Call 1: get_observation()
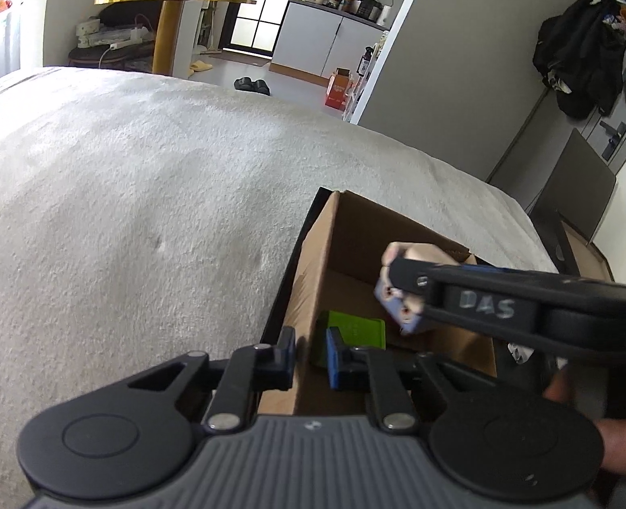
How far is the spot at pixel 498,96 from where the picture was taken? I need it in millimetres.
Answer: 1283 mm
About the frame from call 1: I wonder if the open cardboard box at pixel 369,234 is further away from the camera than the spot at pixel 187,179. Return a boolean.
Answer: false
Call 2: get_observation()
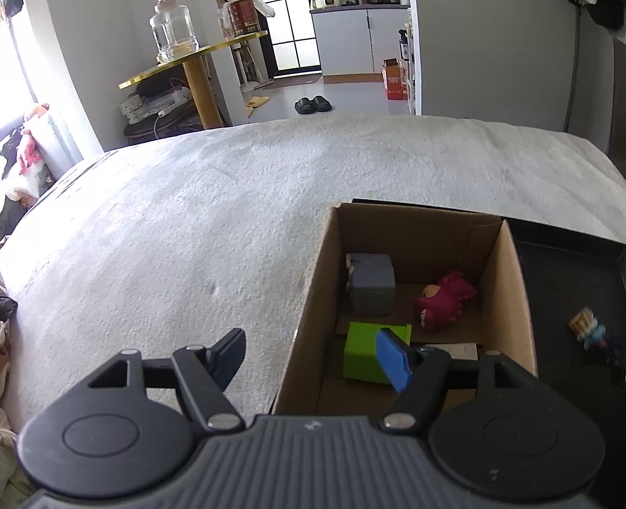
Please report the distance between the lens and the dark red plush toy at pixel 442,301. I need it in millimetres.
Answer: 238 mm
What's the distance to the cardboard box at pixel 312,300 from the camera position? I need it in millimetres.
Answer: 199 mm
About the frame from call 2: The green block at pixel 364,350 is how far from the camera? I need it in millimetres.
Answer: 211 mm
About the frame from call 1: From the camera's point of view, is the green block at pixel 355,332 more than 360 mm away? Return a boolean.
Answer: false
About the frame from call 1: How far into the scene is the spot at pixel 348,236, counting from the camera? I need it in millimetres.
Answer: 284 mm
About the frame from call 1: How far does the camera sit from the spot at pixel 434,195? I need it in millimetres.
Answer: 574 mm
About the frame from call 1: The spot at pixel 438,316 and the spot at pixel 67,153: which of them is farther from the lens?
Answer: the spot at pixel 67,153
